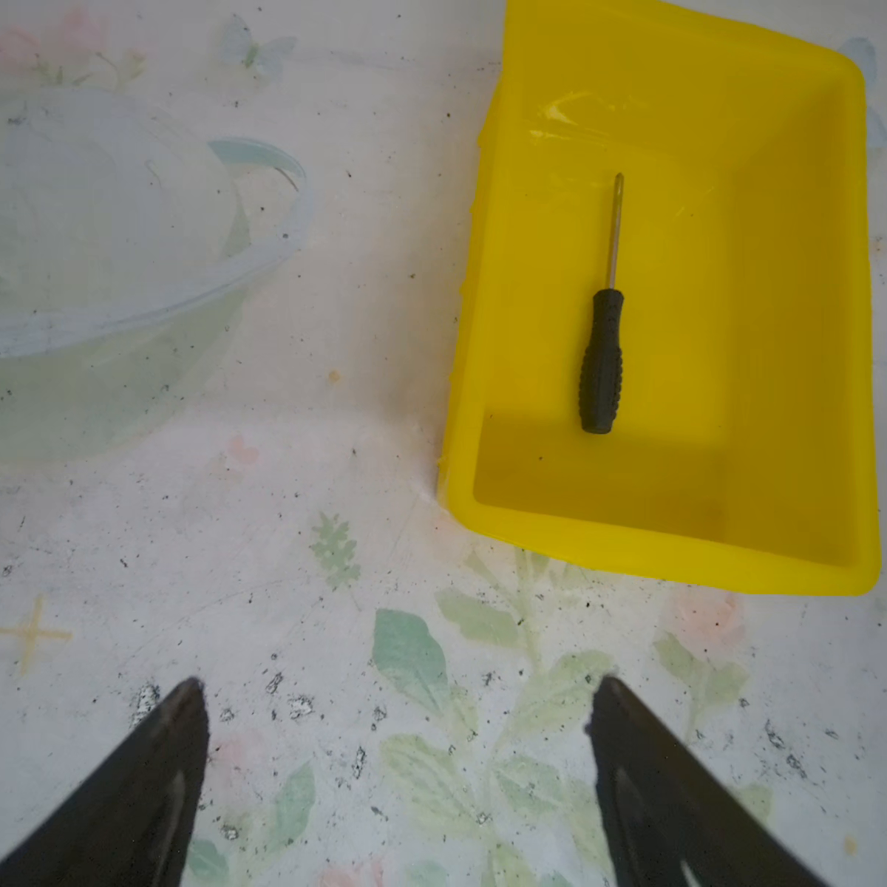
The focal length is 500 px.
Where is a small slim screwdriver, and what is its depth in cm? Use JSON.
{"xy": [599, 395], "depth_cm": 26.4}
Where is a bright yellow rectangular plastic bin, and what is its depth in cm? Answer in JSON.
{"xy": [722, 491], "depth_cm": 27.6}
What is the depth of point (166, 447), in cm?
24.9
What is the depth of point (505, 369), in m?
0.275
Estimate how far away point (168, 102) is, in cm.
28.3
